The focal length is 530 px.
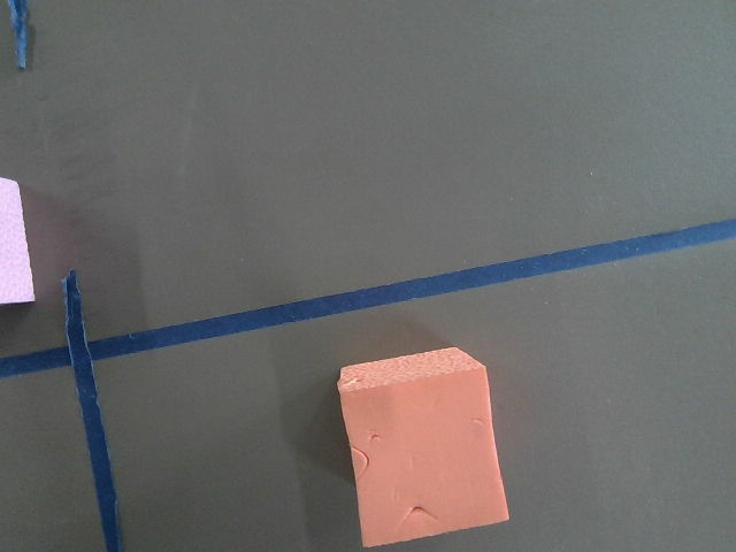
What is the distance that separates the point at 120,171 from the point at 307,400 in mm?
147

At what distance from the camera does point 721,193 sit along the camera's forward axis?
0.28 meters

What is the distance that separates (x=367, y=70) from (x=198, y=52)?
8.5 cm

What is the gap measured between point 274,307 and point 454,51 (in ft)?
0.52

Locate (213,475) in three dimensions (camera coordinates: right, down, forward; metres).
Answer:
(-0.077, 0.098, 0.266)

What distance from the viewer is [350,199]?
26.9cm

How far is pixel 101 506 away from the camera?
264 millimetres

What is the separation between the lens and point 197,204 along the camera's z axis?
0.873 ft

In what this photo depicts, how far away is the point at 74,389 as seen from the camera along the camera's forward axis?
26.4 cm

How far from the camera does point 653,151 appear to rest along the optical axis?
27.4 centimetres

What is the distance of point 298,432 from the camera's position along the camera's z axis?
0.27m

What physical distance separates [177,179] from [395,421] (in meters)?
0.16

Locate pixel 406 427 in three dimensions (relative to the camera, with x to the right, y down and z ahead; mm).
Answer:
(15, 57, 204)

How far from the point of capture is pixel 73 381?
0.26 metres

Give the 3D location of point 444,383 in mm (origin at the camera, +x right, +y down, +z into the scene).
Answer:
(30, 41, 206)

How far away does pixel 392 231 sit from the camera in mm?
269

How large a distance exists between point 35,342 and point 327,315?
0.475ft
